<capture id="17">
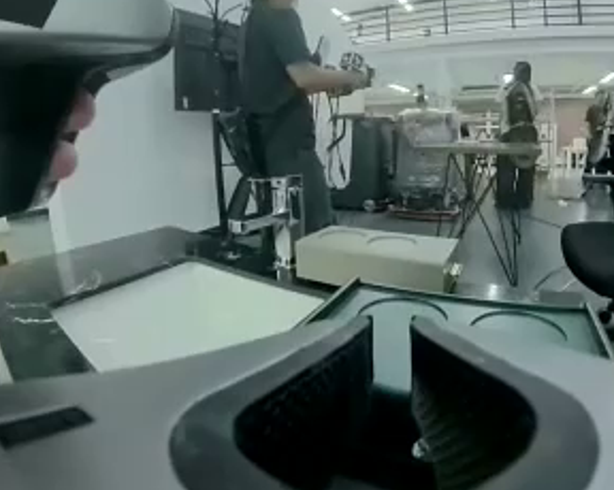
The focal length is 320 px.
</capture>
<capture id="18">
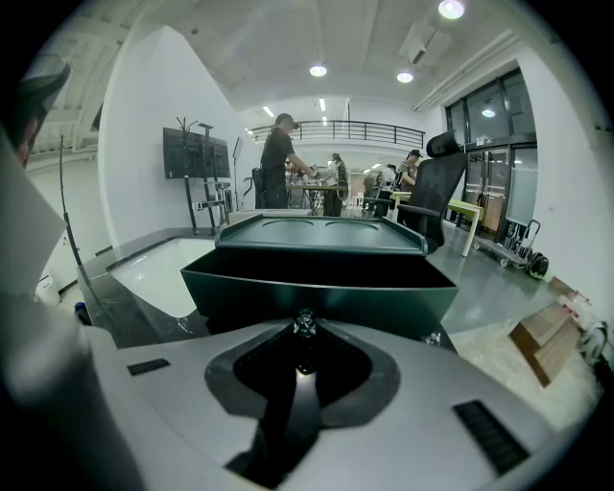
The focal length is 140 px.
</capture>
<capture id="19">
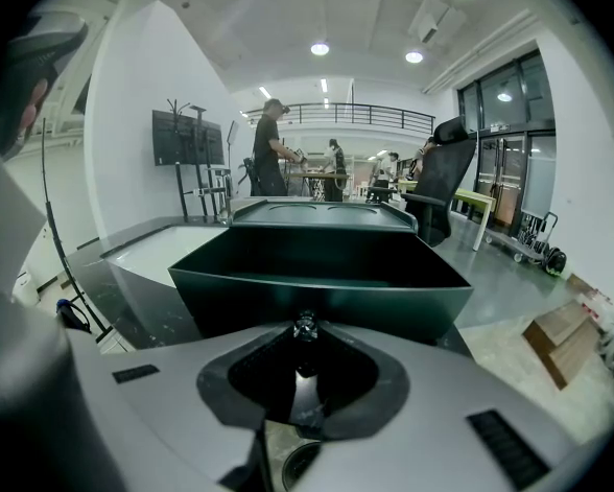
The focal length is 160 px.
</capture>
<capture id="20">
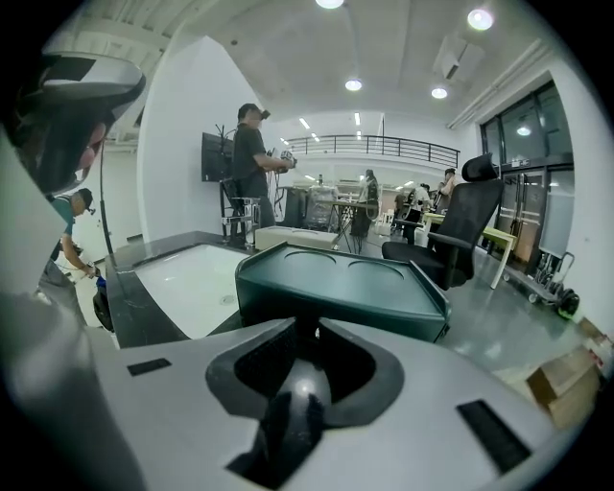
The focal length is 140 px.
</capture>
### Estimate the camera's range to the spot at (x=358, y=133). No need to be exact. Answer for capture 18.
4.1 m

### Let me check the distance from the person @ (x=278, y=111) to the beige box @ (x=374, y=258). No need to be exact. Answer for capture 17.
0.8 m

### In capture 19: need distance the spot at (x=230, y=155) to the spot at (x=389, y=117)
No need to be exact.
4.8 m

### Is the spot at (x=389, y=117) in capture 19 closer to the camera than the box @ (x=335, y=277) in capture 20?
No

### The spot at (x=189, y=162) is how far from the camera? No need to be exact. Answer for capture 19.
1.6 m

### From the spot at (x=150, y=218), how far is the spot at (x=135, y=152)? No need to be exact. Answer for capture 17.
0.4 m

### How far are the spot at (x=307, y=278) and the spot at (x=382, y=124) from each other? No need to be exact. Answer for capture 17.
2.8 m

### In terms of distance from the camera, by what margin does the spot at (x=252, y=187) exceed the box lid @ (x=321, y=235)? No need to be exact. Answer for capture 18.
2.7 m

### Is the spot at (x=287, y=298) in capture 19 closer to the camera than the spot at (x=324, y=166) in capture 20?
Yes

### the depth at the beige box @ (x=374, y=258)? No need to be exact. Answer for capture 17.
0.5 m

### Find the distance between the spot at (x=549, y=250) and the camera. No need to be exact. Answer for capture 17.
1.7 m

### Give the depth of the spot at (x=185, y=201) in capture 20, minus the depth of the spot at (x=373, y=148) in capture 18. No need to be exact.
-2.6 m

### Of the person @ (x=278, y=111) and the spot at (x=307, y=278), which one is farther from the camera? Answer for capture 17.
The person @ (x=278, y=111)

